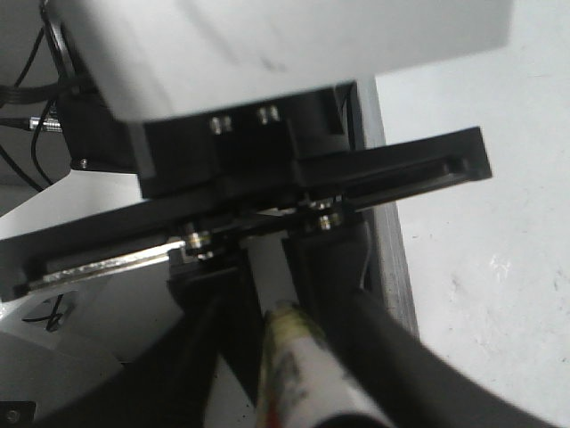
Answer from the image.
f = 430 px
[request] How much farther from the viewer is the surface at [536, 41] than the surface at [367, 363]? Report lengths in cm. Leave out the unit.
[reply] 25.2
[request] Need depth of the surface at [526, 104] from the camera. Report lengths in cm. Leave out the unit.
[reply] 32.6
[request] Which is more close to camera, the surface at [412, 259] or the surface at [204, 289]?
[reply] surface at [204, 289]
